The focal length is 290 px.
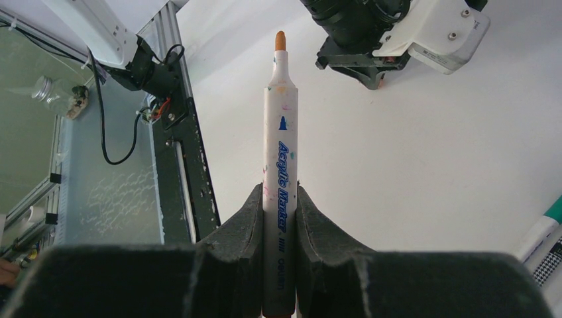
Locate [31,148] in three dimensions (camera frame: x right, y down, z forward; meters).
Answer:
(-1.302, -0.057, 1.461)

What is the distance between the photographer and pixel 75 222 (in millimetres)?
671

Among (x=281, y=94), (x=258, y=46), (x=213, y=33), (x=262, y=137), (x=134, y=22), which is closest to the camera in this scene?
(x=281, y=94)

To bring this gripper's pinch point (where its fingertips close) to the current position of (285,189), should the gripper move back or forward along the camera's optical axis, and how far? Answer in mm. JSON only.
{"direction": "back", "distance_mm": 46}

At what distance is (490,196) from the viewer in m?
0.28

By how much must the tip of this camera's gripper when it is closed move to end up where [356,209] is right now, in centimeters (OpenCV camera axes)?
(8.8, 4.2, 19.0)

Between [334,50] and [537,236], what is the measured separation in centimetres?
24.8

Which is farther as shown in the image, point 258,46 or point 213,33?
point 213,33

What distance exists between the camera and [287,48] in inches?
18.95

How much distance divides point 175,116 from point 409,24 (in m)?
0.47

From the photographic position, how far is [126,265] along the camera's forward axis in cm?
3.3

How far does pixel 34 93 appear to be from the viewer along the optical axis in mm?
770

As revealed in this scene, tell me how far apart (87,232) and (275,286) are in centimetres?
69.9

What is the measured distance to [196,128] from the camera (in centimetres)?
54.2

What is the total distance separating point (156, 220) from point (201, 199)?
11.3cm

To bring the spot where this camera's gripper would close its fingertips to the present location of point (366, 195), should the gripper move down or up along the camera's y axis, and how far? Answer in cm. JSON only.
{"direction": "down", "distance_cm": 2.7}

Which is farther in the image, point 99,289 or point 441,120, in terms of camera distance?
point 441,120

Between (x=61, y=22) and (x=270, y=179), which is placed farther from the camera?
(x=61, y=22)

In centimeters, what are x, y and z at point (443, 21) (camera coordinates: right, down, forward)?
(11.3, -9.7, 19.9)

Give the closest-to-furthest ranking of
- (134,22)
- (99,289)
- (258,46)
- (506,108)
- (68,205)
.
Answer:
(99,289) < (506,108) < (258,46) < (68,205) < (134,22)

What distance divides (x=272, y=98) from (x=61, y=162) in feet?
3.13

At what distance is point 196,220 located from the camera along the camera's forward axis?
472 mm

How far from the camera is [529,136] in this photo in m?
0.27

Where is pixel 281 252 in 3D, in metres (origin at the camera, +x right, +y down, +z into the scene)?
(-0.001, 0.033, 0.101)

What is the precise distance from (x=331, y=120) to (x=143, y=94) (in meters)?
0.50

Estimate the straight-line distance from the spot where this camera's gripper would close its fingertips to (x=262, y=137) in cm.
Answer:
30.7

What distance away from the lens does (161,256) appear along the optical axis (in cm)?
3.4
